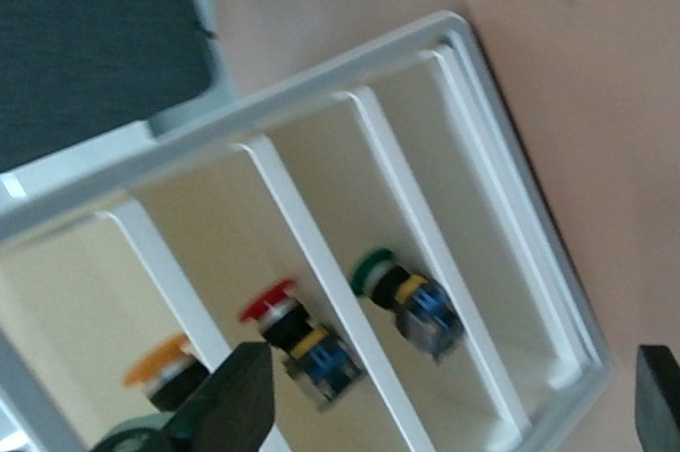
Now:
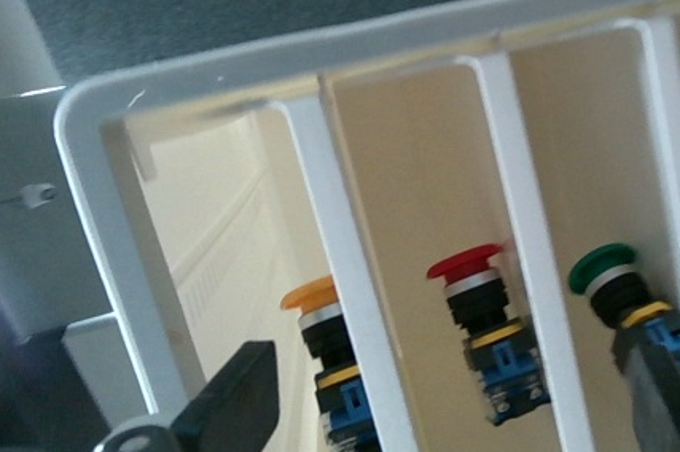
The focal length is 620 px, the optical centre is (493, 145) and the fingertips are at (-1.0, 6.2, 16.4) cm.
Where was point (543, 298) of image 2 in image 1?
[342, 302]
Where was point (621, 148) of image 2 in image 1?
[361, 181]
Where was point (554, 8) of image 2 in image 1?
[289, 97]
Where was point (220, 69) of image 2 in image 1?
[51, 200]
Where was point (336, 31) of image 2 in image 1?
[139, 149]
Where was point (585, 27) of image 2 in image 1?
[315, 105]
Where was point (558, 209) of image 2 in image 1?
[328, 237]
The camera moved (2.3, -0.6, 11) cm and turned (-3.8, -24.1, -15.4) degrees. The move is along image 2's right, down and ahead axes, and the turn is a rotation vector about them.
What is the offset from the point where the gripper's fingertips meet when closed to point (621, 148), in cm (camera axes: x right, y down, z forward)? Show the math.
Match in image 1: (361, 181)
Lens distortion: small
With the camera's turn undone = (361, 181) rotated by (3.8, 24.1, 15.4) degrees = (623, 139)
Disparity in y = 139 − 148 = -9 px, too small to triangulate
Estimated depth ≈ 28.8 cm
Right of the camera = (x − centre x) × depth / focal length = (621 − 493) × 28.8 / 620 = 5.9 cm
Down from the camera = (y − centre y) × depth / focal length = (148 − 145) × 28.8 / 620 = 0.1 cm
From the fingertips = (right, down, depth) − fingertips = (5.9, 0.1, 28.8) − (-1.0, 6.2, 16.4) = (6.9, -6.1, 12.4) cm
Is that point where the fingertips would close? no
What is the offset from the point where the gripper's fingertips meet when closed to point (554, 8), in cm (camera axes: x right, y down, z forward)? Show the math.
Match in image 1: (289, 97)
Lens distortion: small
With the camera's turn undone = (289, 97) rotated by (3.8, 24.1, 15.4) degrees = (578, 42)
Disparity in y = 42 − 8 = 34 px
Pixels from centre = 42 − 145 = -103 px
Depth = (focal length × move down − pixels from centre × move ahead) / disparity = (620 × (-0.6) − (-103) × 11) / 34 = (-372 − (-1133)) / 34 = 761 / 34 = 22.4 cm
Right of the camera = (x − centre x) × depth / focal length = (554 − 493) × 22.4 / 620 = 2.2 cm
Down from the camera = (y − centre y) × depth / focal length = (8 − 145) × 22.4 / 620 = -4.9 cm
From the fingertips = (right, down, depth) − fingertips = (2.2, -4.9, 22.4) − (-1.0, 6.2, 16.4) = (3.2, -11.1, 6.0) cm
Is that point where the fingertips would close? no
